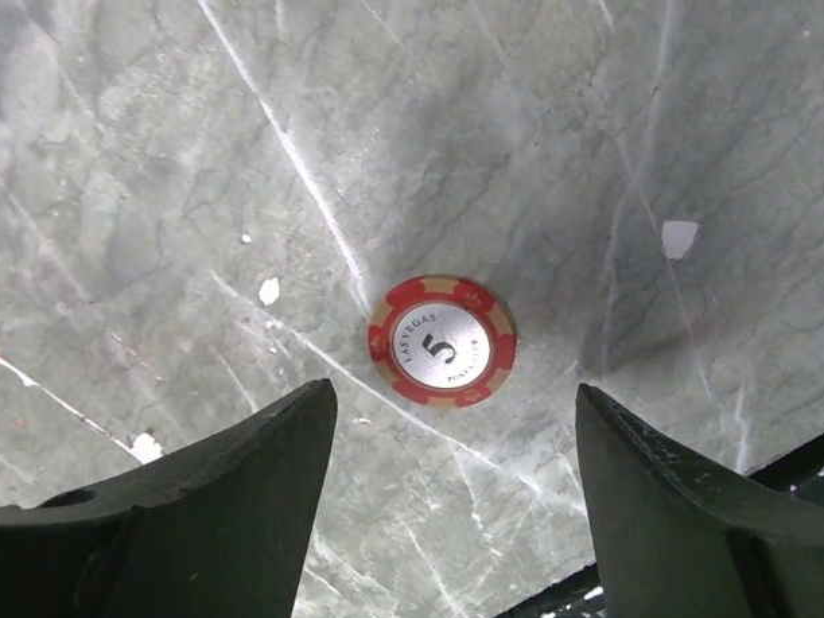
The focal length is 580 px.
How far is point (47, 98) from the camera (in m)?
0.139
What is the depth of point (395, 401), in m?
0.171
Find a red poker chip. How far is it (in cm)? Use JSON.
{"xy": [440, 335], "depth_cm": 15.6}
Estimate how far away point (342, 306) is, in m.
0.157
